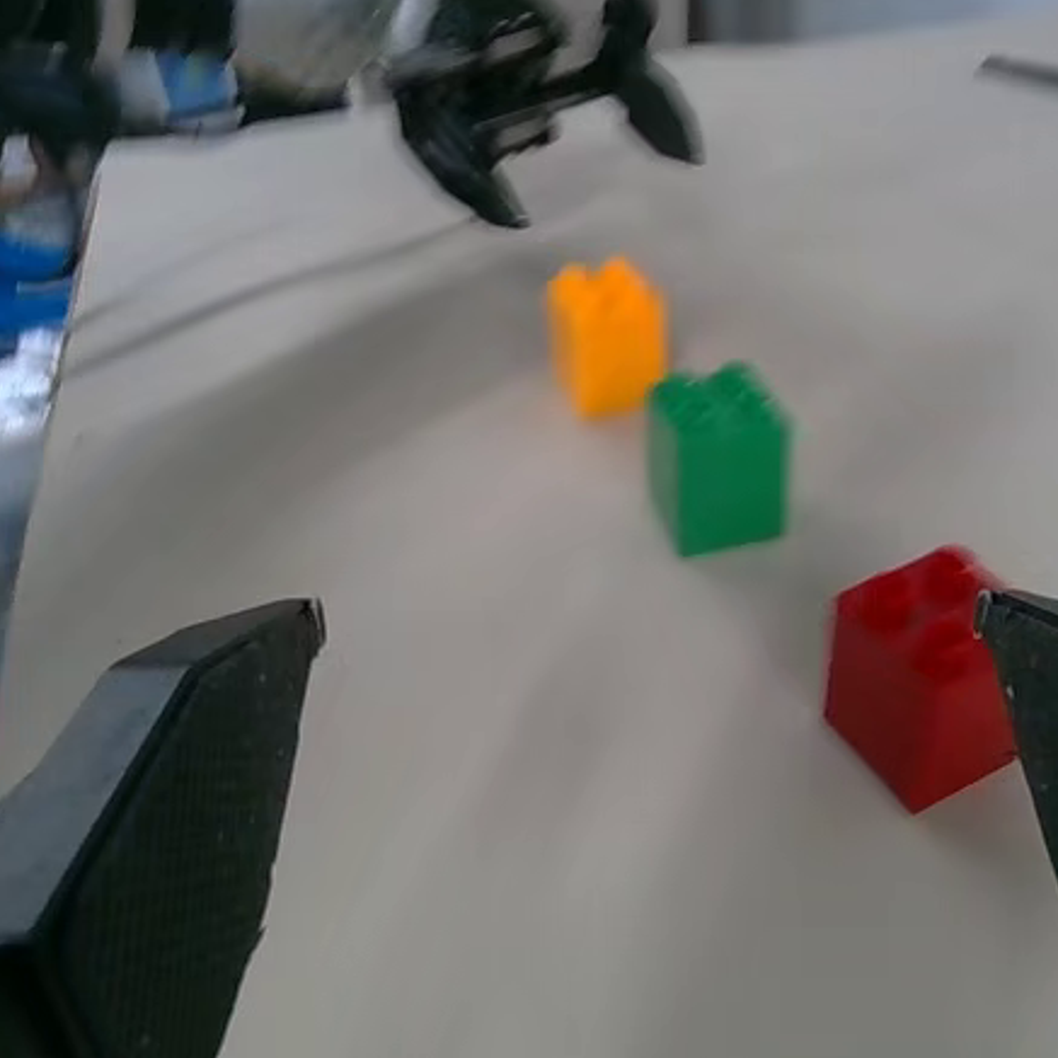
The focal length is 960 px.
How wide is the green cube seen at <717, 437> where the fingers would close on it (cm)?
4.0 centimetres.
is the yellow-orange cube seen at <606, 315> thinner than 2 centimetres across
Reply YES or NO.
NO.
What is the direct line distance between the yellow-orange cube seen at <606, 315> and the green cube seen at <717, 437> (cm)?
8.0 centimetres.
